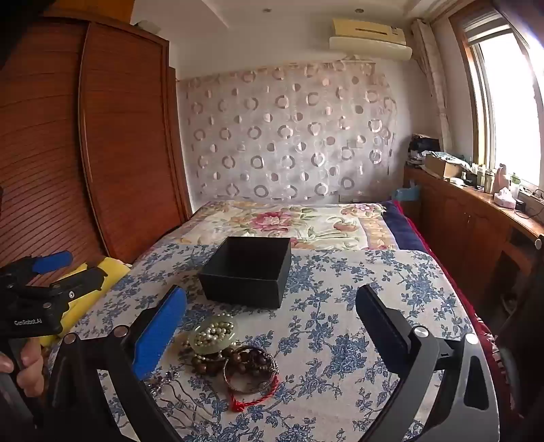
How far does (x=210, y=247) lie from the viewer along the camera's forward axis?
1.636 ft

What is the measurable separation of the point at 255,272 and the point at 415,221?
1.800 metres

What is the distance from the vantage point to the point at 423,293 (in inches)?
10.80

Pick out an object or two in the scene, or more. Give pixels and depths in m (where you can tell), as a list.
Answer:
- red cord [249, 402]
- pearl string [214, 333]
- flowered quilt [293, 221]: 1.296 m
- wooden counter [475, 217]
- open black box [246, 272]: 0.404 m
- silver bangle [252, 382]

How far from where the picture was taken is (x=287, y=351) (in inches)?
9.17

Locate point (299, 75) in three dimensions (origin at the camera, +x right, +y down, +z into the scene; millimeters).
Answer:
(287, -1560, 1687)

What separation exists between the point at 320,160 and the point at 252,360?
2.097 m

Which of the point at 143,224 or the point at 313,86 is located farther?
the point at 313,86

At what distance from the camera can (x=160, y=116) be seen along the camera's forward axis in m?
1.108

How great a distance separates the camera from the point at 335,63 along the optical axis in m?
1.552

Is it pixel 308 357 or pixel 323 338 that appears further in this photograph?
pixel 323 338

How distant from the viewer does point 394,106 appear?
161.6 centimetres

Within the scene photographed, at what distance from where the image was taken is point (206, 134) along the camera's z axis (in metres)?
2.095

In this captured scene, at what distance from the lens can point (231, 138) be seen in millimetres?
2086

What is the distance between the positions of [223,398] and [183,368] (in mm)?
69

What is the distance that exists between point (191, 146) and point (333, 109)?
160.9cm

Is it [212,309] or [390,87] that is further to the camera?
[390,87]

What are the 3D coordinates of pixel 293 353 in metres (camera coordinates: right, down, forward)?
(0.028, 0.155, 0.228)
